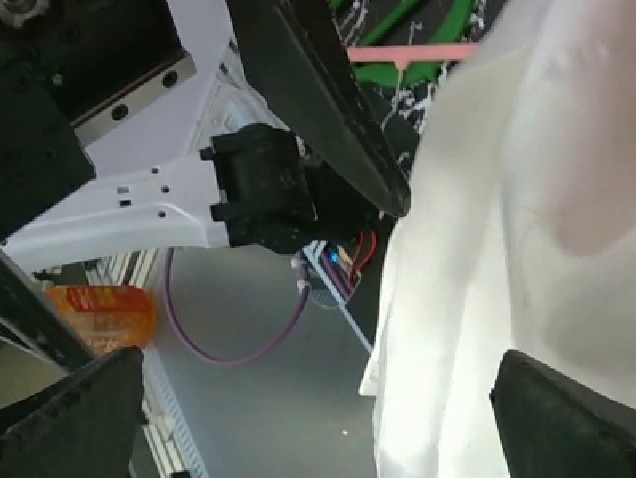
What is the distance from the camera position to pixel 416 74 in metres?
0.514

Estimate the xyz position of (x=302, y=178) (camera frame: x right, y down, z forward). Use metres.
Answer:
(-0.011, -0.045, 0.472)

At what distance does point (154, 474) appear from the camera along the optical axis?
0.895 metres

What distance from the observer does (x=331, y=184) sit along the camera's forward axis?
1.703 ft

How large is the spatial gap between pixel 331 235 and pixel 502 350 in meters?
0.288

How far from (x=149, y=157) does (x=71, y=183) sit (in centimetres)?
63.0

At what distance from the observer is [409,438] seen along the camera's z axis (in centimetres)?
29.5

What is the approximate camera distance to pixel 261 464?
673 millimetres

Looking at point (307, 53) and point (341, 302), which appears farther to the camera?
point (341, 302)

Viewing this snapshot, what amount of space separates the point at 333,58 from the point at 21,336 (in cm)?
10.6

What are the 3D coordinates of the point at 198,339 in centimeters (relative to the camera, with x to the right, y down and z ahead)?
(-15.2, 12.9, 79.2)

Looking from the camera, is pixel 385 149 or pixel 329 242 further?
pixel 329 242

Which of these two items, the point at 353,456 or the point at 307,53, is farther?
the point at 353,456

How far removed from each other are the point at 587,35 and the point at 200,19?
0.597m

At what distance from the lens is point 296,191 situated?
0.462 metres

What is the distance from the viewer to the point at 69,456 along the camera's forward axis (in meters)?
0.104

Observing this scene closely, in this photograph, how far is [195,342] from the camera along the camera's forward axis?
80.0 cm

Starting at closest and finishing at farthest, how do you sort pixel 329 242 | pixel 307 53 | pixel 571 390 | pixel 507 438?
pixel 571 390, pixel 507 438, pixel 307 53, pixel 329 242

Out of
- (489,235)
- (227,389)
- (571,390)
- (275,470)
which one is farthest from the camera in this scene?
(227,389)

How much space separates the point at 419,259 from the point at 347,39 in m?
0.373

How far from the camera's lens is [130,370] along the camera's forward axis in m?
0.139

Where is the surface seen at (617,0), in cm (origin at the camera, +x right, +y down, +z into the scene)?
(9.3, -7.4, 19.8)

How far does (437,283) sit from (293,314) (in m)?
0.382
